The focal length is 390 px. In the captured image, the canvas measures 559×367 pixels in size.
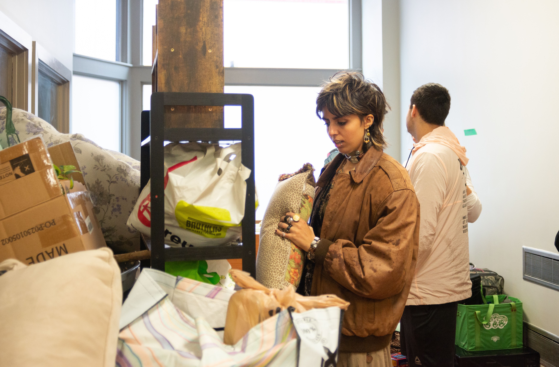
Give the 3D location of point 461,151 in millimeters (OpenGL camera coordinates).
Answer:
(925, 160, -1956)

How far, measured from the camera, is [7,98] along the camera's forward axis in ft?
7.79

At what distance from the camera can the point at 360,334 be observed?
3.74 feet

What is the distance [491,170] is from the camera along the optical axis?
2.85m

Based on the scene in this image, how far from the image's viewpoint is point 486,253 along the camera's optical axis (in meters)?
2.93

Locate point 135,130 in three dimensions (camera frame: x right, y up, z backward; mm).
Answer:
(-1720, 632, -4605)

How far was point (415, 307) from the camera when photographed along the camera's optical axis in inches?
71.7

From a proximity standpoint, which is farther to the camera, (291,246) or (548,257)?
(548,257)

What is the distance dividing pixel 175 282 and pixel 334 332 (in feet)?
1.08

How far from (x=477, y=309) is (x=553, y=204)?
775 millimetres

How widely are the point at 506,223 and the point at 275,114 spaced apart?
2883 mm

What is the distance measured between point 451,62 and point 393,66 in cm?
107

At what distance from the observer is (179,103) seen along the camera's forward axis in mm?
897

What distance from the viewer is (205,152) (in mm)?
968

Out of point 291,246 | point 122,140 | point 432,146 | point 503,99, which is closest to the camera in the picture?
point 291,246

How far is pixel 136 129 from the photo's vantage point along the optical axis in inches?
181

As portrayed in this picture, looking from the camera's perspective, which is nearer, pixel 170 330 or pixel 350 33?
pixel 170 330

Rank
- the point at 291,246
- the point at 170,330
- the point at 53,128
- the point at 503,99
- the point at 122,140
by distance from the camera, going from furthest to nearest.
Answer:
the point at 122,140, the point at 503,99, the point at 53,128, the point at 291,246, the point at 170,330

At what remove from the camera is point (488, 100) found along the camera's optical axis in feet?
9.46

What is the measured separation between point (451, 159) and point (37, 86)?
2.74 m

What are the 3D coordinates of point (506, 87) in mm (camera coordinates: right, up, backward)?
(1570, 666, -2674)

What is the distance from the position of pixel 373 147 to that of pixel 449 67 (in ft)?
8.52

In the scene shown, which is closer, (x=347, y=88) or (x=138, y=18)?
(x=347, y=88)
